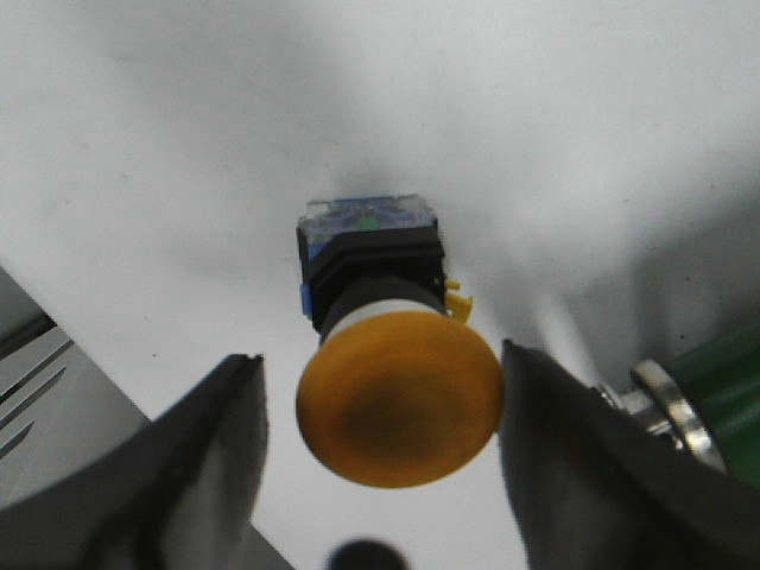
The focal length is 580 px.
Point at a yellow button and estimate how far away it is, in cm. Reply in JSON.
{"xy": [399, 403], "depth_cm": 10.4}
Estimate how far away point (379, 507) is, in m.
0.22
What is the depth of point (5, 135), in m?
0.15
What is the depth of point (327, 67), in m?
0.15
